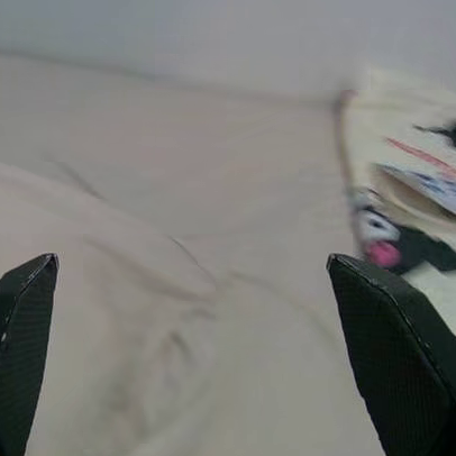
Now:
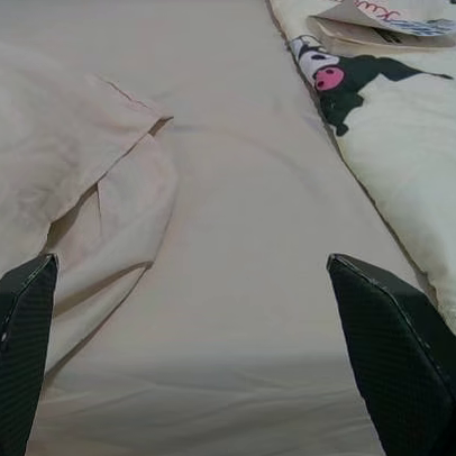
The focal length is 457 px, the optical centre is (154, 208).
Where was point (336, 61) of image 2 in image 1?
[393, 235]
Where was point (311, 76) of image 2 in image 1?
[366, 244]
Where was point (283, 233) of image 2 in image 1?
[314, 439]
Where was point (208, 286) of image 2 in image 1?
out of view
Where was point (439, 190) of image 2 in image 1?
out of view
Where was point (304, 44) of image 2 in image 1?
[366, 203]
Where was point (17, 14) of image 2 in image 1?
[93, 97]
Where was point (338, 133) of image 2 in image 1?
hidden
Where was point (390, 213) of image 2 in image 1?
hidden
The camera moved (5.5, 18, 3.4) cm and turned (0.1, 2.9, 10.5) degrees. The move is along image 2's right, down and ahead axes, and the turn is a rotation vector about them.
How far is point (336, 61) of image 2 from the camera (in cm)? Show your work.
In image 1: (393, 235)
Lens distortion: small
Corrected for the turn = (393, 235) rotated by (-0.1, -2.9, -10.5) degrees = (365, 194)
Disparity in y = 194 - 61 = 133 px
Pixels from centre = 194 - 208 = -14 px
Depth = (focal length * move down - pixels from centre * move ahead) / disparity = (457 * 18 - (-14) * 3.4) / 133 = (8226 - (-47.6)) / 133 = 8273.6 / 133 = 62.2 cm
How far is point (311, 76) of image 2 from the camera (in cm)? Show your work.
In image 1: (366, 244)
Lens distortion: small
Corrected for the turn = (366, 244) rotated by (-0.1, -2.9, -10.5) degrees = (342, 208)
Disparity in y = 208 - 76 = 132 px
Pixels from centre = 208 - 208 = 0 px
Depth = (focal length * move down - pixels from centre * move ahead) / disparity = (457 * 18 - 0 * 3.4) / 132 = (8226 - 0) / 132 = 8226 / 132 = 62.3 cm
